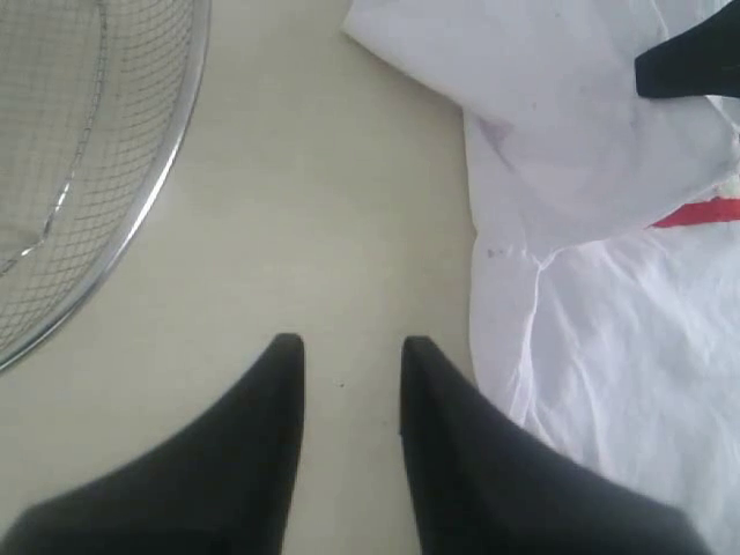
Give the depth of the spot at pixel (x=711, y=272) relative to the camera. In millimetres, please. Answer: Roughly 339mm.
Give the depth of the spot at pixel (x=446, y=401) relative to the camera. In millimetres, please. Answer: Roughly 87mm.
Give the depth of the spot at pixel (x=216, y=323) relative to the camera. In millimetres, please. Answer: Roughly 255mm.
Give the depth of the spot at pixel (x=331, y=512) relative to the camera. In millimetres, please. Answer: Roughly 243mm.
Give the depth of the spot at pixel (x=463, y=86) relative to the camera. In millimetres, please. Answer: Roughly 314mm.
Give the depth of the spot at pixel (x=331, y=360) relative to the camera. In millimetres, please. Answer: Roughly 264mm.
